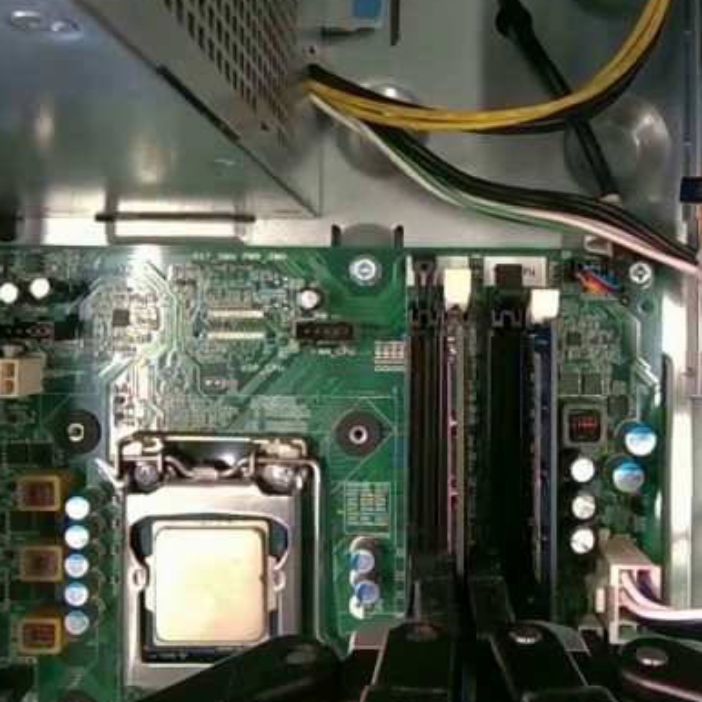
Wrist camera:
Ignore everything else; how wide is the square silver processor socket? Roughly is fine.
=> 3 cm
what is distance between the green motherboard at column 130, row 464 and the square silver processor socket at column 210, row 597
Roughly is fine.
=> 4 cm
